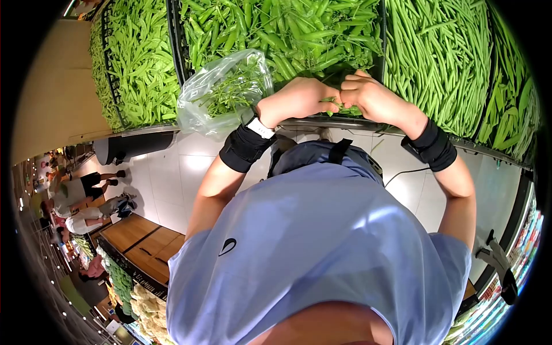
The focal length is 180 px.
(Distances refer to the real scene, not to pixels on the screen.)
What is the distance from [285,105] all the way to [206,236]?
23.4 cm

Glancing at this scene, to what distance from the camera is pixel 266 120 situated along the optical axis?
0.894 feet

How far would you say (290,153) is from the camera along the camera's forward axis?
1.406 ft

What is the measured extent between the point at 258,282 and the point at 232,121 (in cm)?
27.8

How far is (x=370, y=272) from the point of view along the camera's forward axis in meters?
0.136

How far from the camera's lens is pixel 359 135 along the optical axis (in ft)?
3.941

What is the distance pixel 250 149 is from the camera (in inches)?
11.51

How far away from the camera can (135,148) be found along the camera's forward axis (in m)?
1.171

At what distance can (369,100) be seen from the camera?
0.233m

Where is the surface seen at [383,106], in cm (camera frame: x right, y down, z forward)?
(16.4, -9.8, 23.0)

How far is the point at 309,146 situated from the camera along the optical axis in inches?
16.83

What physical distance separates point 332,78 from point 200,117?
0.975 ft

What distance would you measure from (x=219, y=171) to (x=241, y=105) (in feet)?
0.515

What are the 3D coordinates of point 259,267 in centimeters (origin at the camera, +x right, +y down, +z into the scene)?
(-2.1, 10.3, 16.2)

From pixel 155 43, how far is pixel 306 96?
1.675 feet

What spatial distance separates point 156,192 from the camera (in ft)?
6.302

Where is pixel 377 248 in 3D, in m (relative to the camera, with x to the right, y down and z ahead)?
(0.106, 0.087, 0.156)
